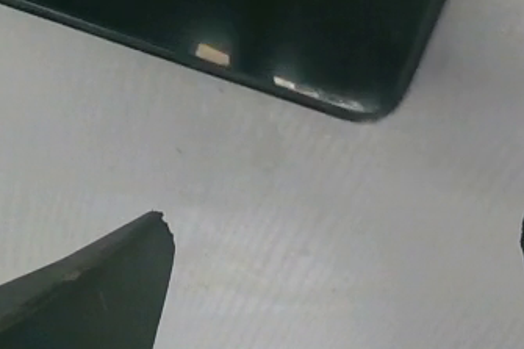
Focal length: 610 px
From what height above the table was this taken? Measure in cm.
18.4cm
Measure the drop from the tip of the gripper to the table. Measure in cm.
5.9cm
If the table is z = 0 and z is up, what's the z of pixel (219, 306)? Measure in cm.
0.0cm
